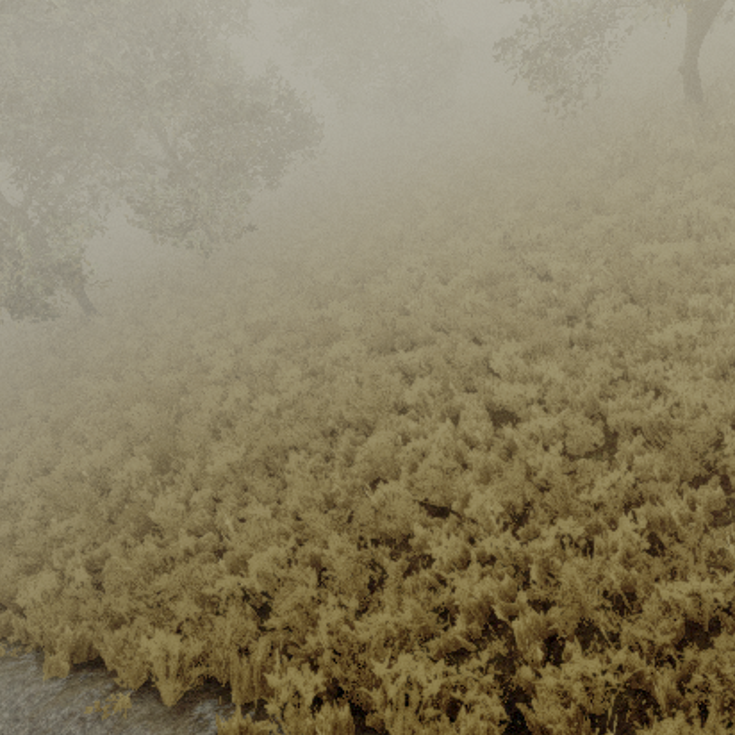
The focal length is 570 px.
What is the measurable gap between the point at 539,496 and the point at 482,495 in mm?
637

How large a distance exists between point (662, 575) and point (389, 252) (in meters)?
11.4

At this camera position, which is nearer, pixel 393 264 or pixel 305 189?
pixel 393 264

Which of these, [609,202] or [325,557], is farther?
[609,202]

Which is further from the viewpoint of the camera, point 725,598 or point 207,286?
point 207,286

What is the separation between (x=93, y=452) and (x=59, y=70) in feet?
54.7

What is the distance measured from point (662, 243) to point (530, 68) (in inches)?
430

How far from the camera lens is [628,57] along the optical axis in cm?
2552

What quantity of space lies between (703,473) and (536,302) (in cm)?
475

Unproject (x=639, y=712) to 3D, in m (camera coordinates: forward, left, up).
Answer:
(3.90, -2.05, -2.59)

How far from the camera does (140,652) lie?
5.91m

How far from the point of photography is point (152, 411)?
11.4 meters

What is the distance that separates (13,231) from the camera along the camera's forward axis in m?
18.5

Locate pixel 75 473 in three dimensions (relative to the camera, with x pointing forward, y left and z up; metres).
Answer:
(11.33, 5.55, -2.10)

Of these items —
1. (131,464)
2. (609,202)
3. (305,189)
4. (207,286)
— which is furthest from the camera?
(305,189)

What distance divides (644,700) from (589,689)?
1.37ft

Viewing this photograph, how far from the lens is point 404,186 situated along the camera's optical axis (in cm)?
2172

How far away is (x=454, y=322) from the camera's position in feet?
33.7

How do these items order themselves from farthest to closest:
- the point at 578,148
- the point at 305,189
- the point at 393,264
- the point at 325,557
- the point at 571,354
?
the point at 305,189 → the point at 578,148 → the point at 393,264 → the point at 571,354 → the point at 325,557

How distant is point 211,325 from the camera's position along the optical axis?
16.0 metres

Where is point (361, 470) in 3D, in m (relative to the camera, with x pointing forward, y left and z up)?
(7.57, 0.06, -1.40)

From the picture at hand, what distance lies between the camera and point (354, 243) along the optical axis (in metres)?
16.9

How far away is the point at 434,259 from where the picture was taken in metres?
13.9
